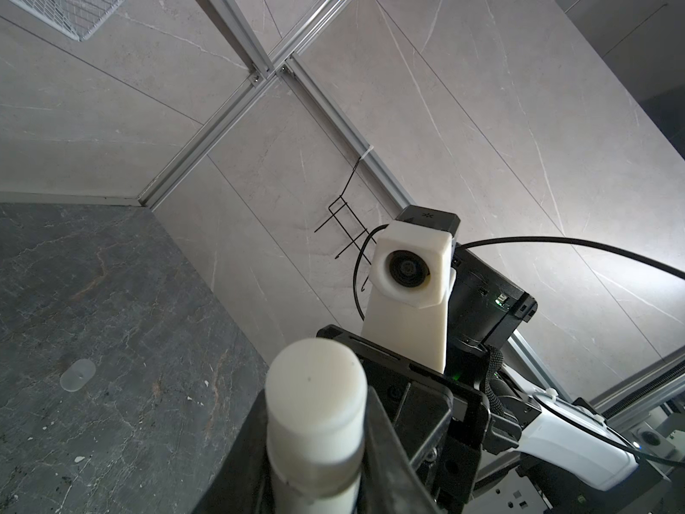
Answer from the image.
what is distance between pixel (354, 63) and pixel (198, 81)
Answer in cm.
Roughly 33.7cm.

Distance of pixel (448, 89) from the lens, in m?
Around 0.633m.

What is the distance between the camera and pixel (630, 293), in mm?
669mm.

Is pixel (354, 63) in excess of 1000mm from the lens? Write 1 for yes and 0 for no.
0

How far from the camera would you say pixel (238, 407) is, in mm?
Maybe 524mm.

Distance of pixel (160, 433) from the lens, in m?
The depth is 0.378m.

